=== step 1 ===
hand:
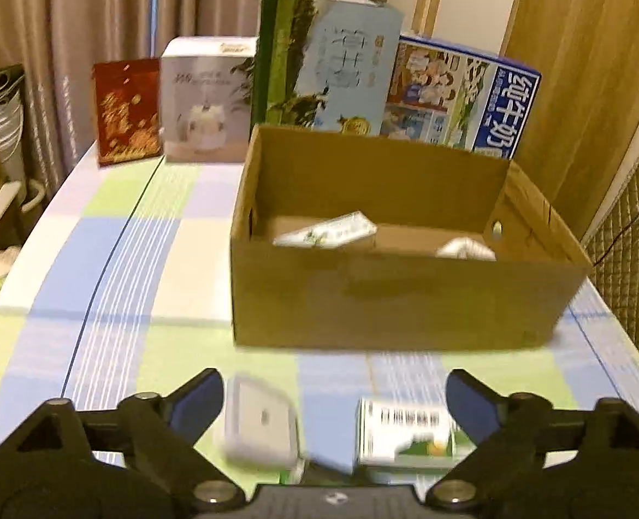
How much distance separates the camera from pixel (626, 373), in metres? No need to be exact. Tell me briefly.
It's roughly 0.39 m from the lens.
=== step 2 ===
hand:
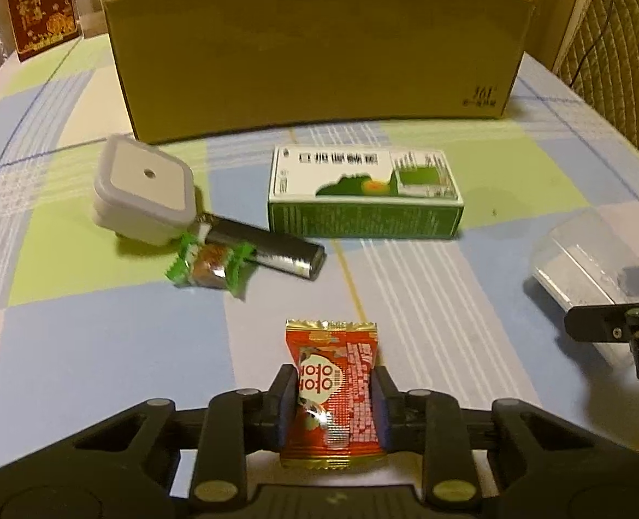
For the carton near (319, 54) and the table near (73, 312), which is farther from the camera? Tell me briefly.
The carton is deeper.
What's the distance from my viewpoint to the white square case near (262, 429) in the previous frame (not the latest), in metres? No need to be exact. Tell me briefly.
Somewhere near 0.27 m.
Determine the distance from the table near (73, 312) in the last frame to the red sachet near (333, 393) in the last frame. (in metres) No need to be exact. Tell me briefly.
Just about 0.16 m.
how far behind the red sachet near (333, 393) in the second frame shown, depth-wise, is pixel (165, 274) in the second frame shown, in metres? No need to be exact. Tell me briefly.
That's about 0.07 m.
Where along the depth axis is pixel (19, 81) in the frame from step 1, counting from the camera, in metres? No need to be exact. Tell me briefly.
About 1.07 m from the camera.
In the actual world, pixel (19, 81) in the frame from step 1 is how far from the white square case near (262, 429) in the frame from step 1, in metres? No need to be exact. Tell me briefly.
Close to 1.53 m.
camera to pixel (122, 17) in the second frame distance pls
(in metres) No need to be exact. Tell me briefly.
0.22 m, roughly.
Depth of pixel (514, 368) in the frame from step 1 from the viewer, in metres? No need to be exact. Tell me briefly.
The camera is 0.39 m from pixel (514, 368) in the frame from step 1.
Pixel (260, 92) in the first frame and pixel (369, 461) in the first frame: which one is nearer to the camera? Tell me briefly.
Pixel (369, 461) in the first frame, it seems.
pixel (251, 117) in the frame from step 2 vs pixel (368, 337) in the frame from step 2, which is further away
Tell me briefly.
That would be pixel (251, 117) in the frame from step 2.
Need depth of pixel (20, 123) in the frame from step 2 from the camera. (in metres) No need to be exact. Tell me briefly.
Pixel (20, 123) in the frame from step 2 sits about 0.34 m away.
